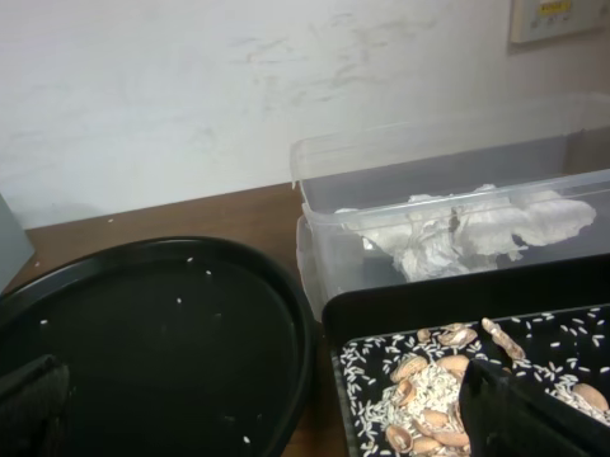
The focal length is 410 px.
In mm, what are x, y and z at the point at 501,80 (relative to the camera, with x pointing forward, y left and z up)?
(597, -269, 205)

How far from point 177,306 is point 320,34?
1.270 ft

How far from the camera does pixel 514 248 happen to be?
332mm

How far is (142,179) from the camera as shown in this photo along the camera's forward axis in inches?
23.66

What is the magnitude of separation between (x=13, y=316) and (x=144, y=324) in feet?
0.531

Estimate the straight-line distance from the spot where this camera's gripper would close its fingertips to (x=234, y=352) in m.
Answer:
0.253

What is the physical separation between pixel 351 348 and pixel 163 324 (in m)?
0.174

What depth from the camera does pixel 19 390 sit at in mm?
72

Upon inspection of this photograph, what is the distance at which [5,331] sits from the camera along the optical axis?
0.389 meters

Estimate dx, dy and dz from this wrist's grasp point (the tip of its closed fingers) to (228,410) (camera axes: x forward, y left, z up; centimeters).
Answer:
(19.2, 4.4, -9.4)

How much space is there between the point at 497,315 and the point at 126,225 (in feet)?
1.576

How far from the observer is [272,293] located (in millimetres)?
390

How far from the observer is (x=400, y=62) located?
568mm

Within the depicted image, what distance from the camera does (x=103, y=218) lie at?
60.5 centimetres

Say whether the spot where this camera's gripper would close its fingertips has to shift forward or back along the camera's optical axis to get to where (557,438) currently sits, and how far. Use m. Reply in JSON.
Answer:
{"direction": "back", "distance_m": 0.025}

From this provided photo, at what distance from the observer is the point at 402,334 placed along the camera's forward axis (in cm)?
33.2

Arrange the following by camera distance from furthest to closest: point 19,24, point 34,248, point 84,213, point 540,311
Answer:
point 84,213 > point 34,248 > point 19,24 > point 540,311

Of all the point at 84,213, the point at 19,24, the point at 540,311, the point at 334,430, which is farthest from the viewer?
the point at 84,213

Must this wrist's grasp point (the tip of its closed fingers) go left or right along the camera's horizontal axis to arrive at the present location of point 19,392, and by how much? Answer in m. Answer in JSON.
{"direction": "left", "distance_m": 0.043}

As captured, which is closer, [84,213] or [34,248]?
[34,248]

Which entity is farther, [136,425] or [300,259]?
[300,259]

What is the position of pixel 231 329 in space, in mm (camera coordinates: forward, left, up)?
(358, 65, -89)

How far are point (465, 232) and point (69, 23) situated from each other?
20.62 inches

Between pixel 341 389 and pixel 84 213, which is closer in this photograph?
pixel 341 389

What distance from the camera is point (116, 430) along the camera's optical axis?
28.1 cm

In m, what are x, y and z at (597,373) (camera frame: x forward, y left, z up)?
(0.285, -0.187, -0.094)

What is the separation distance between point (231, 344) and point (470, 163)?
0.352m
